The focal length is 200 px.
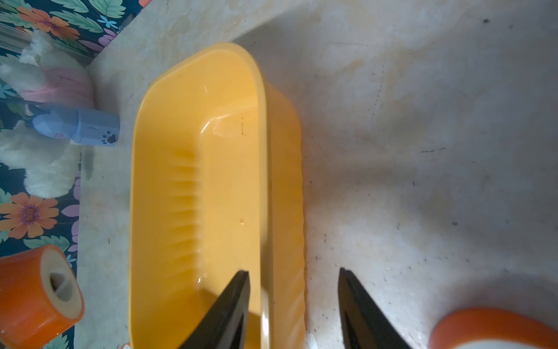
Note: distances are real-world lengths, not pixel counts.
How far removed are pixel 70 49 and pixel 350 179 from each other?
0.739 m

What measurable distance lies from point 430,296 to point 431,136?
0.295 ft

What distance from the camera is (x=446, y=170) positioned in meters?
0.115

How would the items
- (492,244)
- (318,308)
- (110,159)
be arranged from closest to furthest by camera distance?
(492,244), (318,308), (110,159)

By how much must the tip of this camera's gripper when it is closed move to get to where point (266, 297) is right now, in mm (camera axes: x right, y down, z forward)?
(-10, 10, 5)

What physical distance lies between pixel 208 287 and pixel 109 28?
0.551 m

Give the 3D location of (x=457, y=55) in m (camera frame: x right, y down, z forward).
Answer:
(0.101, -0.063, 0.115)

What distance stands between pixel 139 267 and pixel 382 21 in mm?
275

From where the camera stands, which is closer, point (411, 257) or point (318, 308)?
point (411, 257)

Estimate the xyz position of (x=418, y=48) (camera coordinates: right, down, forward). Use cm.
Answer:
(8.5, -7.3, 12.5)

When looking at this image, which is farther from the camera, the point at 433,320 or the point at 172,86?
the point at 172,86

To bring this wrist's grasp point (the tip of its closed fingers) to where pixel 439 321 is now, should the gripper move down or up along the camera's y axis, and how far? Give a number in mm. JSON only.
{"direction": "down", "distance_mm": 32}

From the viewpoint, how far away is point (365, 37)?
0.466 ft

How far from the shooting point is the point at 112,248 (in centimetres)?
37.2

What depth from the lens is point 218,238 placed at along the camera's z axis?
0.207 meters

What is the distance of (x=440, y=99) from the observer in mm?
118

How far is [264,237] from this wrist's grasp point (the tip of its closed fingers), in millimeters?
23

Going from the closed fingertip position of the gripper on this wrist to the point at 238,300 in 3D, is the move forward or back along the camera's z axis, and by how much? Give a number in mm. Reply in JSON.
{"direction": "back", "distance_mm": 18}

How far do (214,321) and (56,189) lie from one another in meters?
0.564

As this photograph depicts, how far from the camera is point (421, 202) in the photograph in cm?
12.1

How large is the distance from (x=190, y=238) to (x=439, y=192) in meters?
0.226

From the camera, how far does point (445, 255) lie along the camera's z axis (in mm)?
114

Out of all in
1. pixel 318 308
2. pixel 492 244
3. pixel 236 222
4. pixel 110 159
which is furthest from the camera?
pixel 110 159

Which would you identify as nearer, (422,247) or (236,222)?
(422,247)

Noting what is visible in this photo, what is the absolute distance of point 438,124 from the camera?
118 millimetres

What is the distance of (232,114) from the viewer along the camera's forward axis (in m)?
0.200

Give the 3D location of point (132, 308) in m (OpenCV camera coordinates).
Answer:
(-0.136, 0.114, 0.173)
